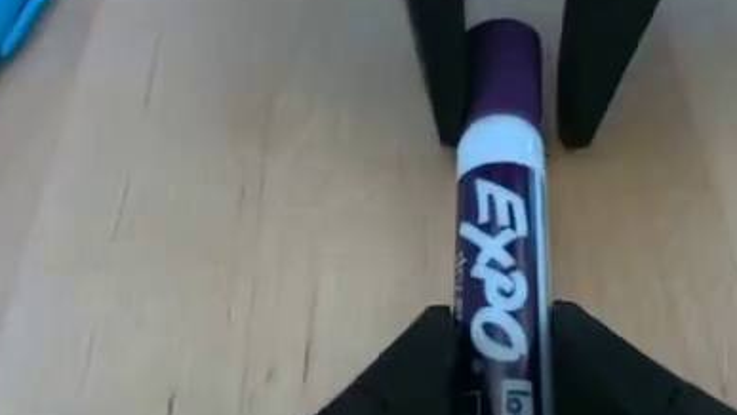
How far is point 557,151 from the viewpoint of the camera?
0.126m

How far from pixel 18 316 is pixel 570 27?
11.5 centimetres

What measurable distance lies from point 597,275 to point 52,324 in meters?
0.101

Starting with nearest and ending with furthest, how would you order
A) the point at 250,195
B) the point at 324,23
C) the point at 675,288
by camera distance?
the point at 675,288, the point at 250,195, the point at 324,23

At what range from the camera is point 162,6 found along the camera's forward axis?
0.162 metres

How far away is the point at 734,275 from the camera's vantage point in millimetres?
107

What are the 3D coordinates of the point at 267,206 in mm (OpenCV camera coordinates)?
(-20, 0, 128)

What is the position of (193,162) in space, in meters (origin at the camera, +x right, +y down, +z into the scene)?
(-0.036, -0.009, 0.135)

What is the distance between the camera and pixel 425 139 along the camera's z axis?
13.1 centimetres

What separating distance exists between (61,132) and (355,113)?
64 millimetres

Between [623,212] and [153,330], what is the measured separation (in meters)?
0.092

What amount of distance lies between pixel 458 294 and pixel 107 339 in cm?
6.5

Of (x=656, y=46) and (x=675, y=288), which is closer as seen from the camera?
(x=675, y=288)

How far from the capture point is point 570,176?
0.401 ft

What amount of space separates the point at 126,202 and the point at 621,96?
0.107m

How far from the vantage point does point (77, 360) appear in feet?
0.379

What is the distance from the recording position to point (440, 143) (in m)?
0.130

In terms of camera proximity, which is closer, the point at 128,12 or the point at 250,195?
the point at 250,195

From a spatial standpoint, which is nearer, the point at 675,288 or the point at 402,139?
the point at 675,288

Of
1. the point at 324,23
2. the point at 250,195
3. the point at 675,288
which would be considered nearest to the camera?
the point at 675,288

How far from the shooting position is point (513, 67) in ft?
0.395

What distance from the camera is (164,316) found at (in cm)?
11.8

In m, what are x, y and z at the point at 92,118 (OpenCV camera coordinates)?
(-0.060, -0.019, 0.145)
